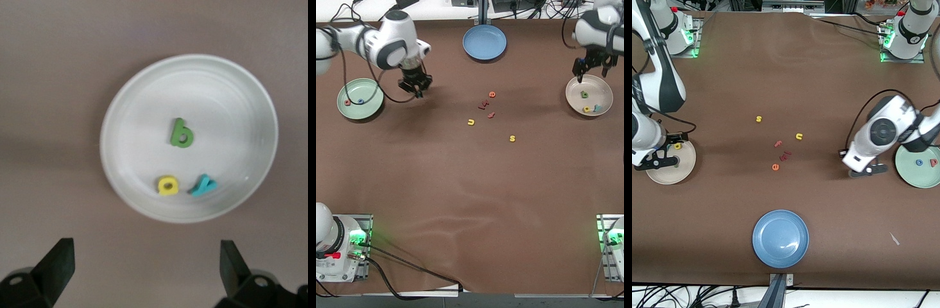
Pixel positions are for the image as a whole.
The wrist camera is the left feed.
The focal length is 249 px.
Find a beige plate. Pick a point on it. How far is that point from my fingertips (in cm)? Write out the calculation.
Where the fingertips would meet: at (149, 245), depth: about 16.4 cm
Beige plate: at (251, 96), depth: about 27.0 cm
Ahead = object depth - fingertip depth = 27.0 - 16.4 = 10.6 cm
Right of the fingertips: about 10.4 cm
Down from the fingertips: about -12.4 cm
Straight-line distance = sqrt(ahead^2 + right^2 + down^2) = sqrt(10.6^2 + 10.4^2 + (-12.4)^2) = 19.3 cm
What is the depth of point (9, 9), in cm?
23.5
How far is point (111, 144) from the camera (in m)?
0.275
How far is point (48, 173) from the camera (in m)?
0.303
